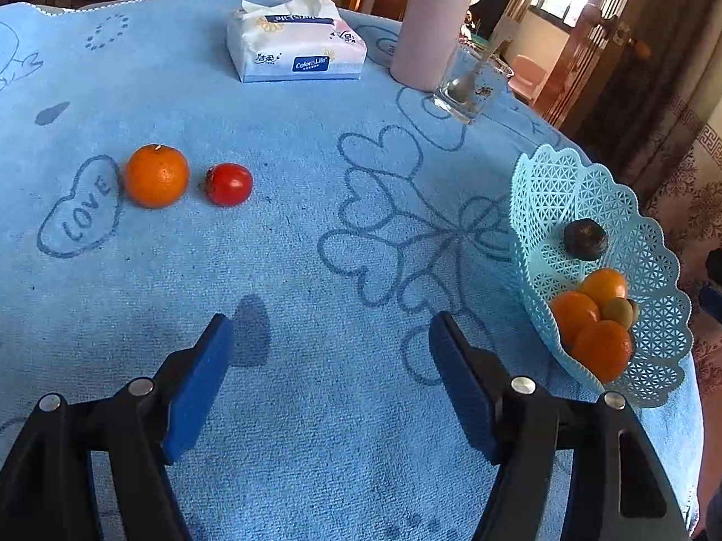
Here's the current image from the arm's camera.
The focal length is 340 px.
Before I do anything, I need to know how wide the red tomato located at (228, 181) is. Give it in centimetres.
Answer:
approximately 2.7 centimeters
How far does the red tomato located at (228, 181) lie from the point of view of this shot (centimetres)?
Answer:
approximately 18.7 centimeters
what's the real distance the tissue pack located at (299, 39) to the orange located at (157, 171)
Give it in centimetres.
Answer:
approximately 19.1 centimeters
